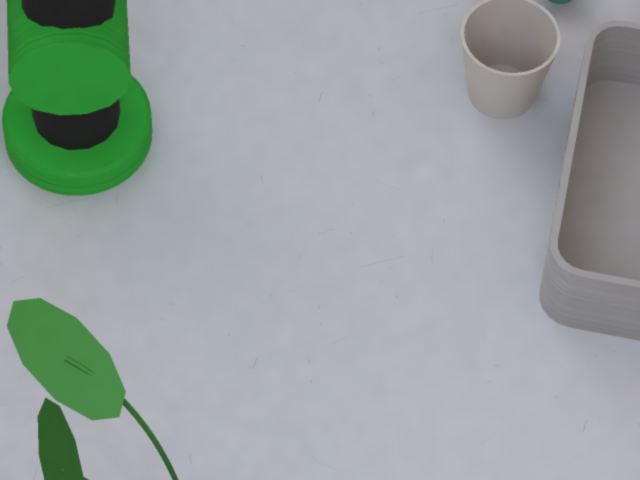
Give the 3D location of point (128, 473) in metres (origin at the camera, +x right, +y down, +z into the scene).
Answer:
(-0.158, 0.193, 1.961)

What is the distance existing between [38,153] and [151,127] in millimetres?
106

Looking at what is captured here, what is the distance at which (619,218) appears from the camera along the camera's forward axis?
6.903ft

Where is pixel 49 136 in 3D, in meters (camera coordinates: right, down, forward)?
(-0.237, -0.091, 2.079)

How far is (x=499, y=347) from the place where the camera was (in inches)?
80.10

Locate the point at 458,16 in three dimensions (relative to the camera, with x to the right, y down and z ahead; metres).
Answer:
(0.130, -0.209, 2.221)

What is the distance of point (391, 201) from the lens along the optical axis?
211.0 cm

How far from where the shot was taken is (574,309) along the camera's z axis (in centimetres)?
202.1

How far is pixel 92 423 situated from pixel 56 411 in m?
0.276

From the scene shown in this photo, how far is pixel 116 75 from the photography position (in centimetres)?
197.1

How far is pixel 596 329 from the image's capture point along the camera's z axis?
2.041m

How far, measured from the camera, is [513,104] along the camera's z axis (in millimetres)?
2133

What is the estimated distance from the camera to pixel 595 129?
7.067 ft

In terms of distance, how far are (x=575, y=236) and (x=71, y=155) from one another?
0.449 m

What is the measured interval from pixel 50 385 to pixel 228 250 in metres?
0.526

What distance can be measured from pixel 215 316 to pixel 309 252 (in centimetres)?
10.4

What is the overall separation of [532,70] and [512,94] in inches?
1.54

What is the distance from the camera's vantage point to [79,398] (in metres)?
1.567
